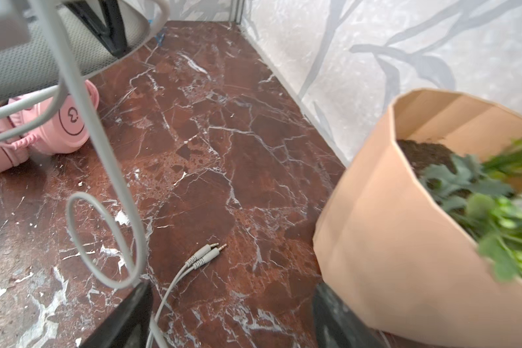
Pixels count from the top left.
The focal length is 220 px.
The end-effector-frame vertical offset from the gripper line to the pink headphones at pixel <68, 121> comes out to 0.5 centimetres up.
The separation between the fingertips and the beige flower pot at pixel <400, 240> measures 13.2 centimetres.
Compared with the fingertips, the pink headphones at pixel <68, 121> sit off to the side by 20.8 centimetres to the left.
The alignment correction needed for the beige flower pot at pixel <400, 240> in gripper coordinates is 11.9 centimetres to the right and 2.4 centimetres down.
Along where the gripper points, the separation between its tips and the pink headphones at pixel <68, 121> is 22.8 centimetres.
